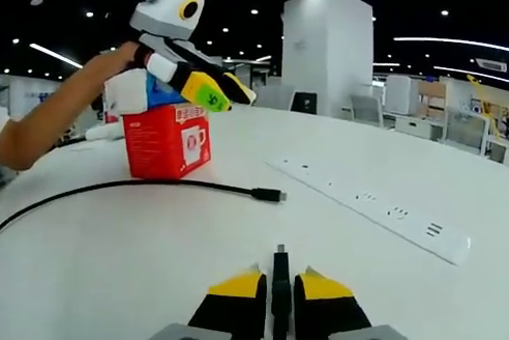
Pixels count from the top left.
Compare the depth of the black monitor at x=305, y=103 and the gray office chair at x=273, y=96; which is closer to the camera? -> the gray office chair
